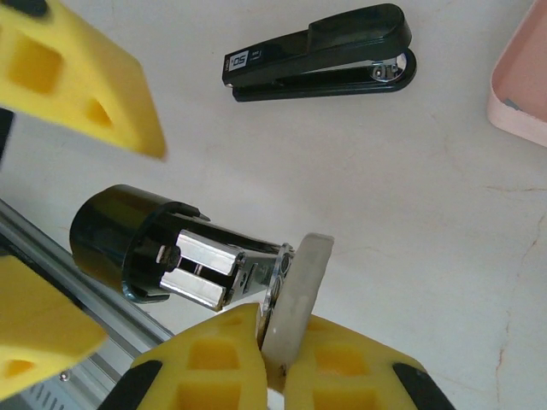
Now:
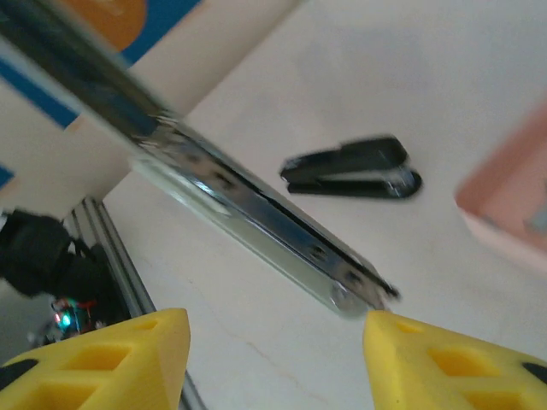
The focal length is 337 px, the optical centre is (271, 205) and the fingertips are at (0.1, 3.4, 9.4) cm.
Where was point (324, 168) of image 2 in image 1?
[287, 65]
